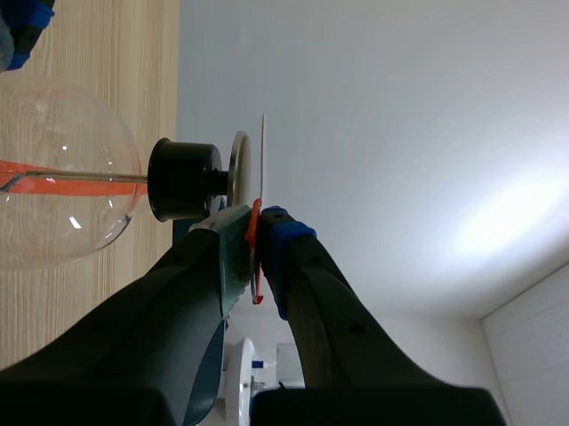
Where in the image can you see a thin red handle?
(255, 261)

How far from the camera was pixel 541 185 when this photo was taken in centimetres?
143.9

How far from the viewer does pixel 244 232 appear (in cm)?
11.9

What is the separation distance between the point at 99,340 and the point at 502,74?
1.27 m

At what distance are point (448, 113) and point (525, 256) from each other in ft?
4.15

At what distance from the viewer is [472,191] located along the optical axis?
4.887ft

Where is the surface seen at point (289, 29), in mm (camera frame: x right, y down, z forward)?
(-1, -489, 929)

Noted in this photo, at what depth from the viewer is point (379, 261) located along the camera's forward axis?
204.9cm

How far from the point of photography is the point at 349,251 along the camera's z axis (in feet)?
6.45

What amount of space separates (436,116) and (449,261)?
1.14 metres

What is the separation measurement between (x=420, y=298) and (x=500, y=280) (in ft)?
1.76

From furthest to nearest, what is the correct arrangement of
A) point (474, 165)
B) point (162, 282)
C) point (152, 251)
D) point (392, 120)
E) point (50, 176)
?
point (474, 165), point (392, 120), point (152, 251), point (50, 176), point (162, 282)

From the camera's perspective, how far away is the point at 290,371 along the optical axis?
269.8cm

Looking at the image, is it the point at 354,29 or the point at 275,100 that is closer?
the point at 354,29

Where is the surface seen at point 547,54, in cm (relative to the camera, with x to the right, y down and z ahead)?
(73.9, -45.1, 98.5)

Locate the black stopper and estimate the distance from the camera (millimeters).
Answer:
(182, 180), 149 millimeters

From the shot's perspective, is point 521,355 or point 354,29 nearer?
point 354,29

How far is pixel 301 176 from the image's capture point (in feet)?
4.71

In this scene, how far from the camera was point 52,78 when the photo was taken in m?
0.25
